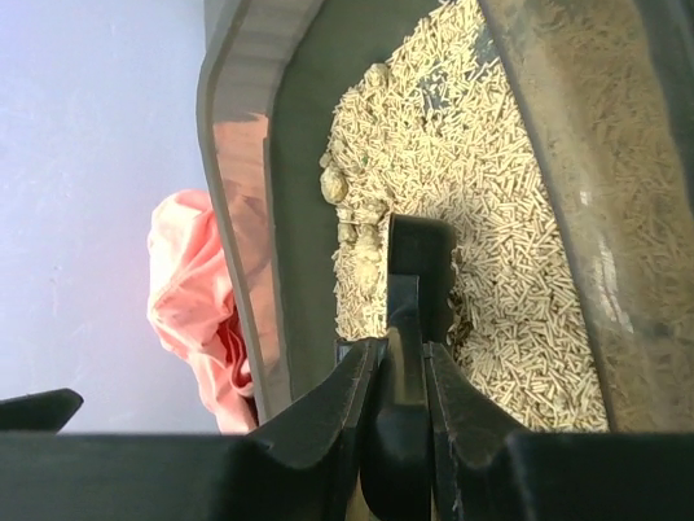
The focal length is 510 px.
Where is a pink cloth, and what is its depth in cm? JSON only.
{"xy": [190, 309], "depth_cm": 46.0}
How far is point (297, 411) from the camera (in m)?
0.092
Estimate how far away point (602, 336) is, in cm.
11.2
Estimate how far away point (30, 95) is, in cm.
60.2
